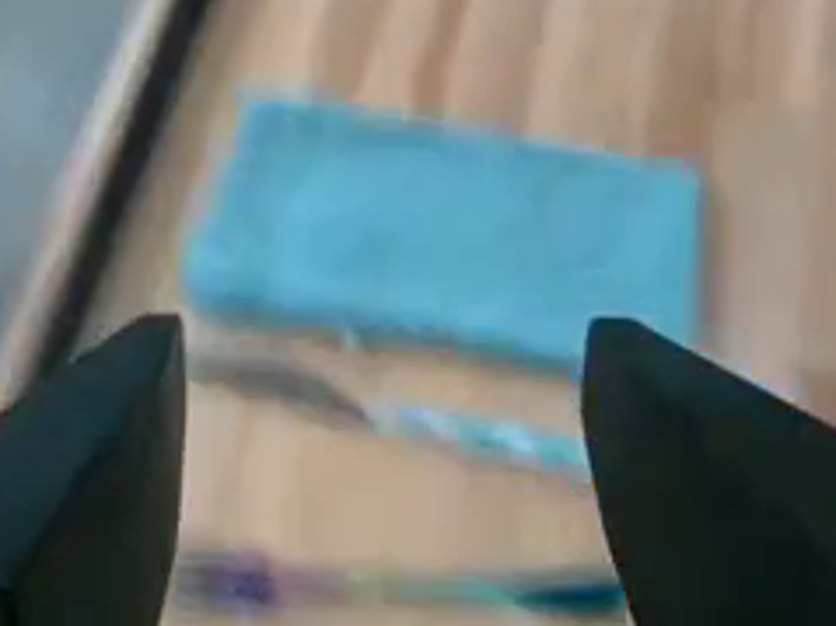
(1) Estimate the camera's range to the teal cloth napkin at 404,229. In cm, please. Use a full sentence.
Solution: The estimated depth of the teal cloth napkin at 404,229 from the camera is 56.7 centimetres.
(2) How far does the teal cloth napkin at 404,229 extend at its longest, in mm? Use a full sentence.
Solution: In the real world, the longest dimension of the teal cloth napkin at 404,229 is about 242 millimetres.
